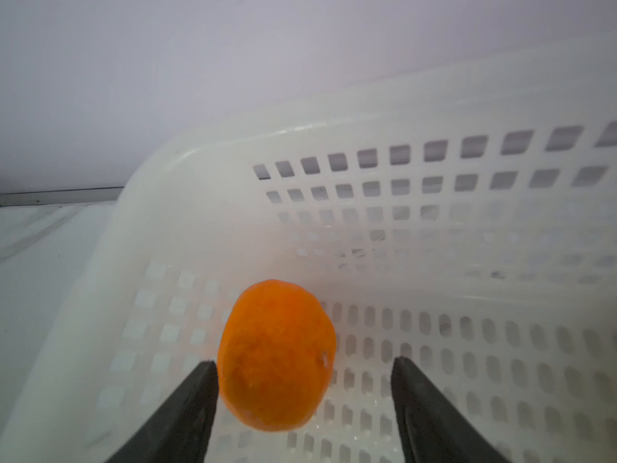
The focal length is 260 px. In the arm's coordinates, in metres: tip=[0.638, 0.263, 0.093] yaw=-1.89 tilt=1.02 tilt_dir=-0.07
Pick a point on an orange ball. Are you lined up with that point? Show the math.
Orange ball: at (278, 340)
Going straight down, the gripper lands at: (307, 372)
Error right in the picture ≈ -0.009 m
Error up in the picture ≈ 0.011 m
Picture right, in the arm's axes = (cos(yaw), sin(yaw)) = (cos(-1.89), sin(-1.89)) = (-0.314, -0.949)
Picture up, in the arm's axes = (-sin(yaw), cos(yaw)) = (0.949, -0.314)
Move = error right × picture right + error up × picture up = -0.009 × (-0.314, -0.949) + 0.011 × (0.949, -0.314) = (0.013, 0.005) m
Target = tip + move = (0.638, 0.263) + (0.013, 0.005) = (0.651, 0.268) m
Length of the move = √(0.013² + 0.005²) = 0.014 m
Lined up (within 0.02 m)? 0.014 < 0.02, so yes
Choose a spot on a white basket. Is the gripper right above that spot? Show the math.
White basket: at (461, 198)
Going straight down, the gripper lands at: (307, 372)
Error right in the picture ≈ 0.065 m
Error up in the picture ≈ 0.051 m
Picture right, in the arm's axes = (cos(yaw), sin(yaw)) = (cos(-1.89), sin(-1.89)) = (-0.314, -0.949)
Picture up, in the arm's axes = (-sin(yaw), cos(yaw)) = (0.949, -0.314)
Move = error right × picture right + error up × picture up = 0.065 × (-0.314, -0.949) + 0.051 × (0.949, -0.314) = (0.028, -0.078) m
Target = tip + move = (0.638, 0.263) + (0.028, -0.078) = (0.666, 0.185) m
Length of the move = √(0.028² + (-0.078)²) = 0.083 m
Lined up (within 0.02 m)? 0.083 ≥ 0.02, so no
